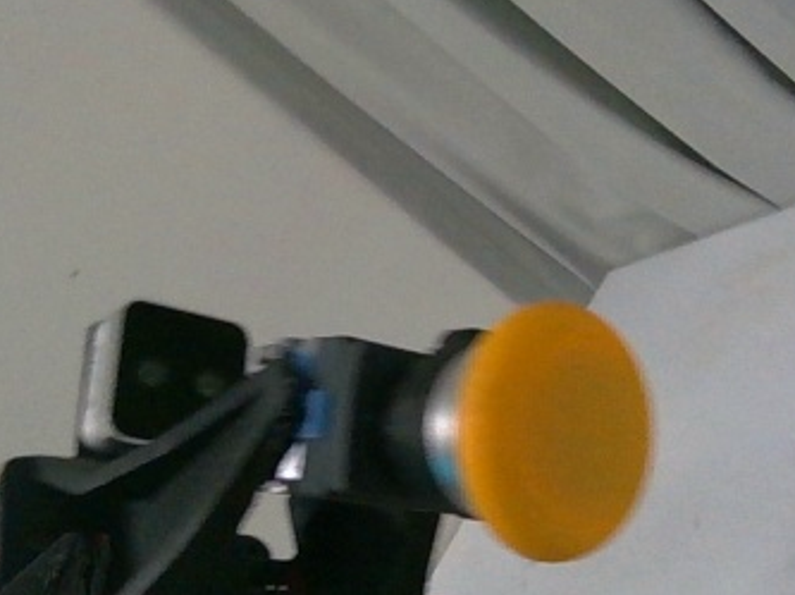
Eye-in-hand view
What's the straight-line gap from fingertip to the yellow cap? No need to be exact.
4 cm in a straight line.
